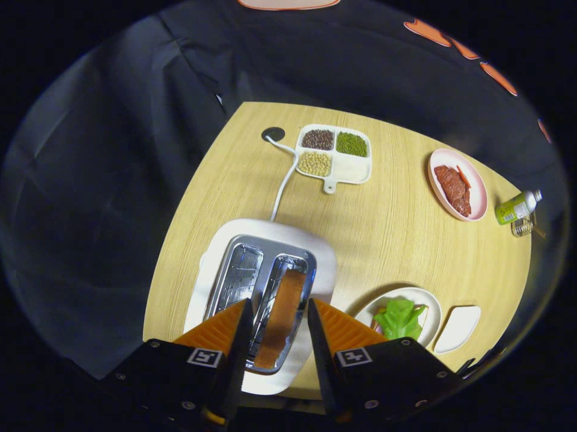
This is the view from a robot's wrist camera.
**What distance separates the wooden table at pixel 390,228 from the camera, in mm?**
343mm

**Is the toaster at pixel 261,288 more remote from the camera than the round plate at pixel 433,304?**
nope

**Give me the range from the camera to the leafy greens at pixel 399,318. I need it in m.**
0.236m

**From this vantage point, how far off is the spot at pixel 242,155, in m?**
0.437m

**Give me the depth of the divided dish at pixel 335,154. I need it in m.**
0.390m

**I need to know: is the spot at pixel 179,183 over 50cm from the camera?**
yep

